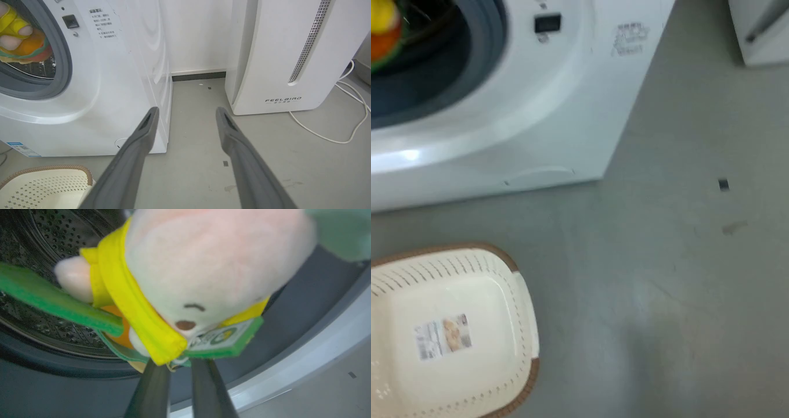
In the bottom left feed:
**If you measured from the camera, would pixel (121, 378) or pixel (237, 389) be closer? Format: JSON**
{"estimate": "pixel (121, 378)"}

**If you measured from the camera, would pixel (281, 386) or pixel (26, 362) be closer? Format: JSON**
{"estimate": "pixel (26, 362)"}

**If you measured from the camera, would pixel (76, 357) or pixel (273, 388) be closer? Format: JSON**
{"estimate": "pixel (76, 357)"}

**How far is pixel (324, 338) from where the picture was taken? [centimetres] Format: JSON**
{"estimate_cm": 17.5}

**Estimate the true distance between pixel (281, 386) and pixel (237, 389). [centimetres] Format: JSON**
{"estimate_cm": 7.3}

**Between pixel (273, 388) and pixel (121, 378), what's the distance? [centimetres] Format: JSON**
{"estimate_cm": 24.5}

